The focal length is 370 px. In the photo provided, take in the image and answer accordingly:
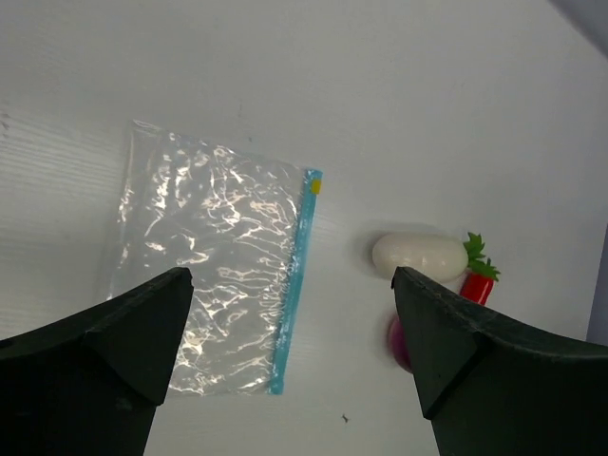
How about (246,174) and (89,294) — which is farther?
(246,174)

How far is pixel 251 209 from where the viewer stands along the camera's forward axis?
35.0 centimetres

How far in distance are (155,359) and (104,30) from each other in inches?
10.92

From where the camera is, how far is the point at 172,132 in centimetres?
31.1

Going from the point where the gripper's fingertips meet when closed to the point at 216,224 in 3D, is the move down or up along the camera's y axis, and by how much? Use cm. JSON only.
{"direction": "up", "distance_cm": 2.4}

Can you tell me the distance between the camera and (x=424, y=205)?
459mm

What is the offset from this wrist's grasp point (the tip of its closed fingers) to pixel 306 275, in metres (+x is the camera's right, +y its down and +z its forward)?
(0.005, 0.028, 0.235)

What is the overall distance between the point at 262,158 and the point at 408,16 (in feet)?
0.821

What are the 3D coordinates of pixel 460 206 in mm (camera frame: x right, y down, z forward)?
(204, -35, 491)

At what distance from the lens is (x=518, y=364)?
0.065 m

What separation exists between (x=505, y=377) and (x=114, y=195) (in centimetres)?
30.0

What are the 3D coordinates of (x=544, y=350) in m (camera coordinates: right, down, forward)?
(0.043, 0.021, 0.067)

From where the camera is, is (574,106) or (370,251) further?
(574,106)

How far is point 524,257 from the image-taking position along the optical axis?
0.571 metres

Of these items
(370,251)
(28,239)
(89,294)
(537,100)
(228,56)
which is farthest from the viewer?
(537,100)

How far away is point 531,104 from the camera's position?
1.813ft

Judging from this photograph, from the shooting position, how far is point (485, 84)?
0.499m

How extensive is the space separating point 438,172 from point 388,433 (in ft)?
1.088

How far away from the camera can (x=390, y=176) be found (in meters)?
0.430

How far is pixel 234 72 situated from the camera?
0.333m

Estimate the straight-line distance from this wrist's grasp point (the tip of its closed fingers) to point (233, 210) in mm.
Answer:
206

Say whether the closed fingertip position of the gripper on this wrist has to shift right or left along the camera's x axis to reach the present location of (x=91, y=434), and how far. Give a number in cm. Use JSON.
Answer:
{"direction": "left", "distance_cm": 4.3}

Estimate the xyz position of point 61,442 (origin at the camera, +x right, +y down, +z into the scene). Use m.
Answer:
(-0.050, 0.043, 0.075)

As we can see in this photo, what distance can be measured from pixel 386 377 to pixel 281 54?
0.378 meters

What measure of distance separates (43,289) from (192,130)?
169mm

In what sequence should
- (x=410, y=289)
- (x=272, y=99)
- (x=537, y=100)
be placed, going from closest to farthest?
(x=410, y=289)
(x=272, y=99)
(x=537, y=100)

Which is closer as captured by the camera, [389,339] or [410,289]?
[410,289]
